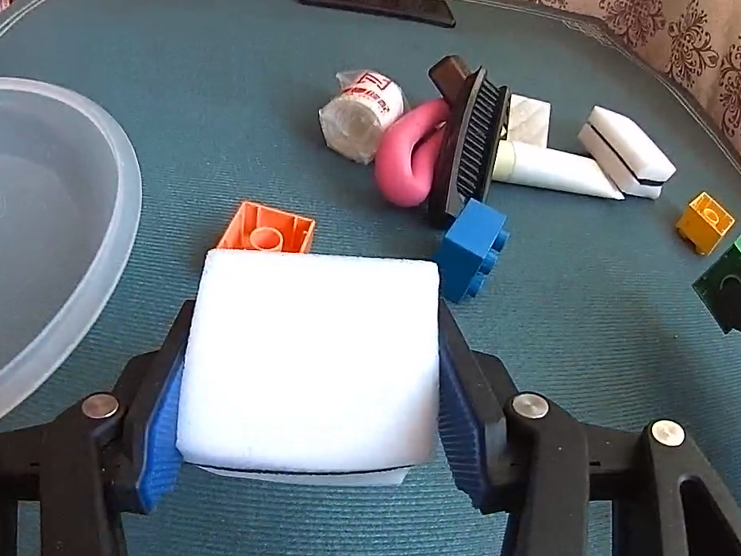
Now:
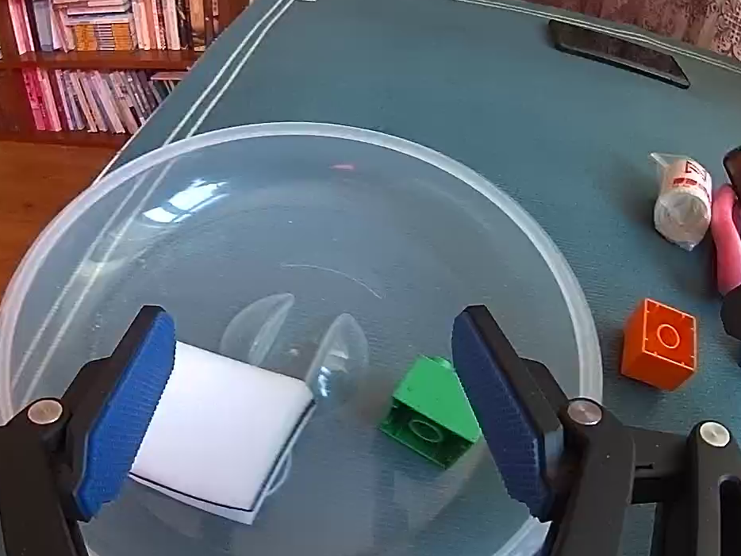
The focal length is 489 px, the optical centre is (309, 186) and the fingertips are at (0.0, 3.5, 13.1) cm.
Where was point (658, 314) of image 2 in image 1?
[261, 217]
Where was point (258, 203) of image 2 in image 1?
out of view
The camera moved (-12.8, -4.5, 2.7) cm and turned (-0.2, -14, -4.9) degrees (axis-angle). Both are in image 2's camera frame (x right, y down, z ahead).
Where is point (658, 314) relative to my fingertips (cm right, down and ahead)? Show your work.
In image 1: (261, 217)
Lens distortion: too large to triangulate
Estimated depth ≈ 17.2 cm
Right of the camera ≈ 15.6 cm
Down from the camera ≈ 5.7 cm
Offset = (right, down, depth) - fingertips = (15.6, 5.7, 17.2) - (0.0, 3.5, 13.1) = (15.6, 2.2, 4.1) cm
Would the fingertips close on that exact spot? no
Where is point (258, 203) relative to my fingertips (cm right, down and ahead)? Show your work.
In image 1: out of view, so can't triangulate
Estimated depth ≈ 24.2 cm
Right of the camera = (x - centre x) · depth / focal length = (258 - 309) · 24.2 / 489 = -2.5 cm
Down from the camera = (y - centre y) · depth / focal length = (203 - 186) · 24.2 / 489 = 0.8 cm
Offset = (right, down, depth) - fingertips = (-2.5, 0.8, 24.2) - (0.0, 3.5, 13.1) = (-2.5, -2.7, 11.1) cm
Would the fingertips close on that exact spot? no
